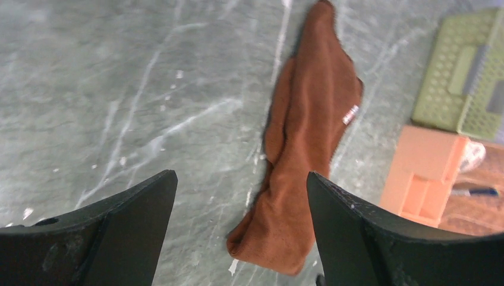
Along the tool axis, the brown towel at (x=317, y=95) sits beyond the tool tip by 13.1 centimetres.
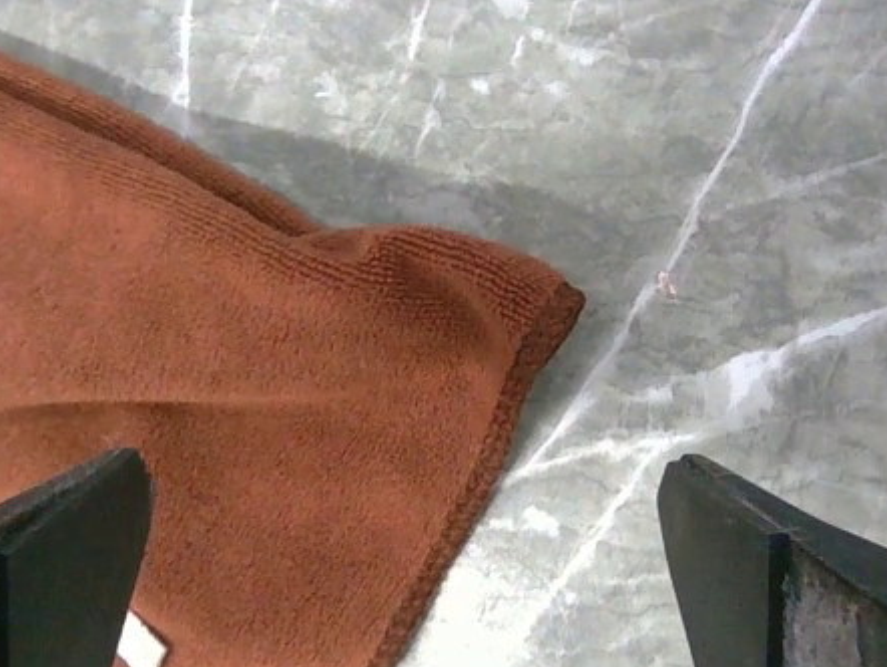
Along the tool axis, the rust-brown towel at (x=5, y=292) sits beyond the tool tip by 7.9 centimetres.
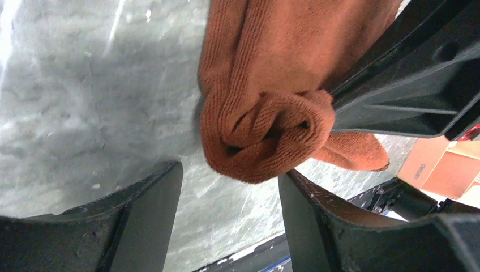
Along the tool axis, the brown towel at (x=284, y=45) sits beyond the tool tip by 4.6 centimetres.
